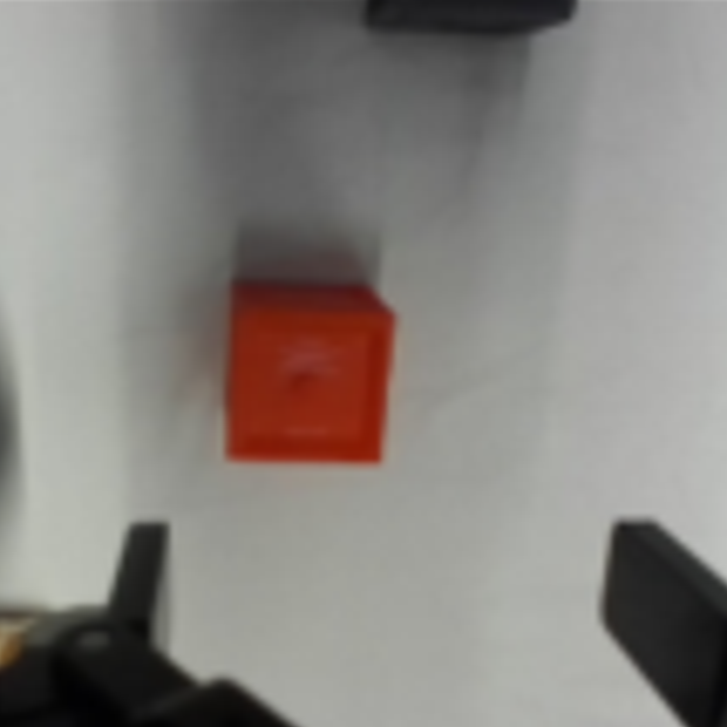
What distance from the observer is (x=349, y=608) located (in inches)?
14.15

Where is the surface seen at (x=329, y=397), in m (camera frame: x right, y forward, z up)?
(-0.012, 0.287, -0.012)

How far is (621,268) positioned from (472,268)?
2.30 inches

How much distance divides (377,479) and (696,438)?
133mm

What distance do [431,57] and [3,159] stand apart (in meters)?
0.161

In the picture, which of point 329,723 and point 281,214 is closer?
point 281,214

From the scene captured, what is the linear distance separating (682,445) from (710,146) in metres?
0.118

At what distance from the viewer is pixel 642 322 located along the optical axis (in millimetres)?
348

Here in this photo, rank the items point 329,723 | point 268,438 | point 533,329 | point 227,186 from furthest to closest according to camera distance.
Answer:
point 329,723
point 533,329
point 227,186
point 268,438

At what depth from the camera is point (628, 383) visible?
1.159ft

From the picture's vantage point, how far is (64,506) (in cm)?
32.9

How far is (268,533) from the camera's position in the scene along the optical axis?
1.133ft

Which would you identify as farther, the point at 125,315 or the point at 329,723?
the point at 329,723

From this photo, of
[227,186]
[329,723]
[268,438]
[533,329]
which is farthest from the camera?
[329,723]

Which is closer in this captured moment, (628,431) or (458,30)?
(458,30)

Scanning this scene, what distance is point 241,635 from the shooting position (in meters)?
0.355

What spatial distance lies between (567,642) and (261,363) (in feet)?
0.671

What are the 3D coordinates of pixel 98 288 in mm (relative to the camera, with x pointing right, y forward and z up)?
(-103, 312, 29)

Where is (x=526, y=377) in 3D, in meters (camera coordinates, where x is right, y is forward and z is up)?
(0.065, 0.346, -0.006)

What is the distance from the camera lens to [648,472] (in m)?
0.364

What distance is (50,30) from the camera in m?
0.290

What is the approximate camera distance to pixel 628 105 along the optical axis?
328 millimetres

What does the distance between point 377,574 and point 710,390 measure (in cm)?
15.6
